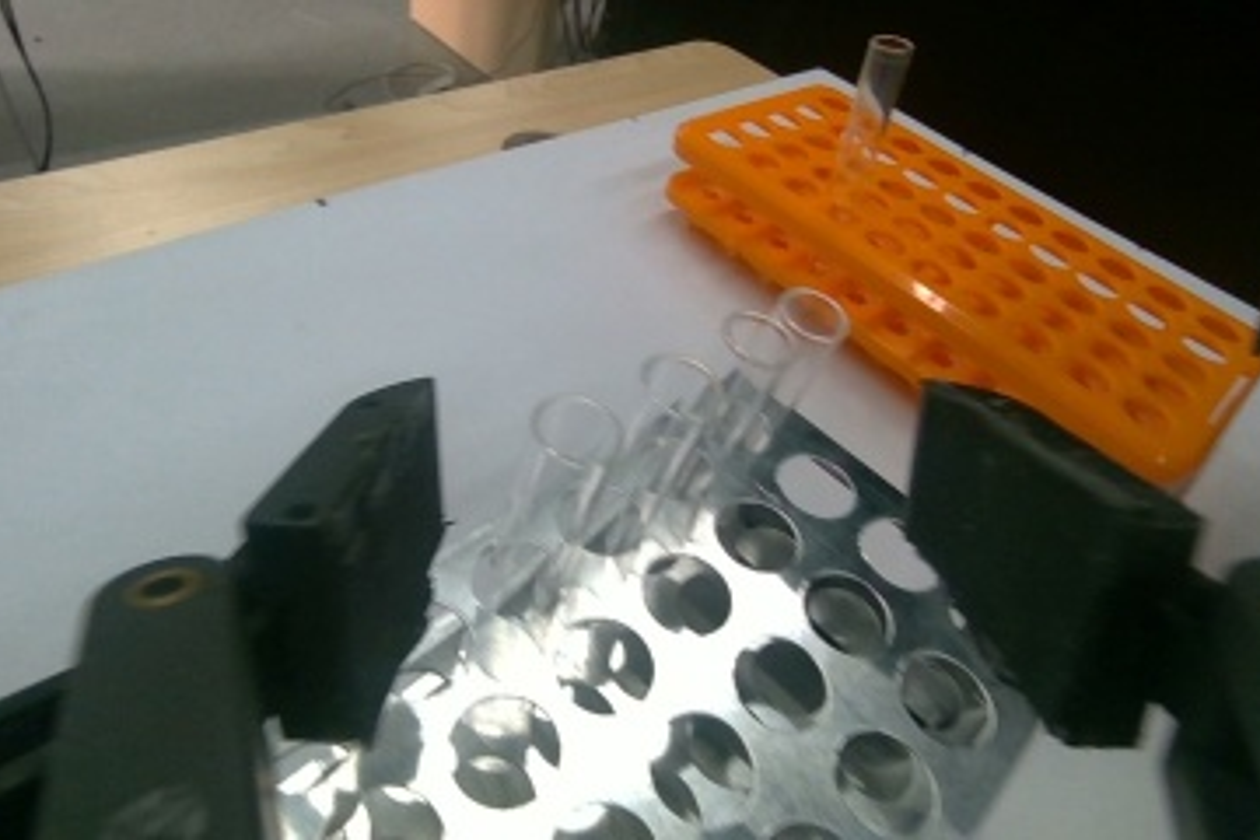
**Question:** Would the orange rack at (992, 299) survive a crop that discards the right half of the image? Format: JSON
**Answer:** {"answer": "no"}

**Question:** Would pulling the test tube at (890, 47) to the left bring it closer to the centre of the photo? Format: JSON
**Answer:** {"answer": "yes"}

